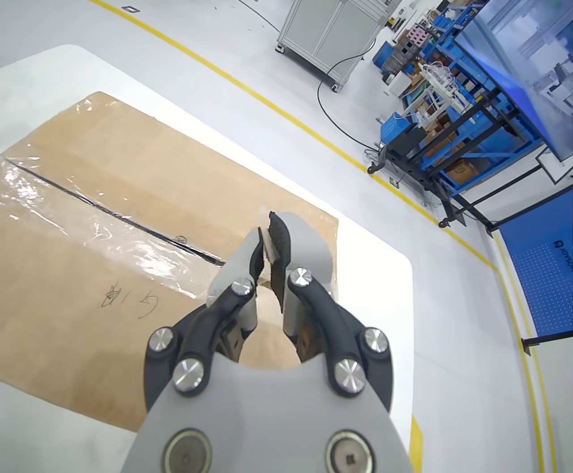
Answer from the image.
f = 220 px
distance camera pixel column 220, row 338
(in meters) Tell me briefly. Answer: Pixel column 220, row 338 lies at roughly 0.073 m from the camera.
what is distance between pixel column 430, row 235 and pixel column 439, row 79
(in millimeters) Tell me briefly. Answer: distance from pixel column 430, row 235 to pixel column 439, row 79 is roughly 1561 mm
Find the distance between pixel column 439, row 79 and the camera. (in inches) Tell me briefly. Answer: From the lens, pixel column 439, row 79 is about 77.5 in away.
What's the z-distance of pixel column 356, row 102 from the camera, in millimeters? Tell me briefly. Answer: The estimated depth of pixel column 356, row 102 from the camera is 2890 mm.
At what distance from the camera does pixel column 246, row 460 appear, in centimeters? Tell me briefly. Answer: Pixel column 246, row 460 appears at a camera distance of 4.3 cm.
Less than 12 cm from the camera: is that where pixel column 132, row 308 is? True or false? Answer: false
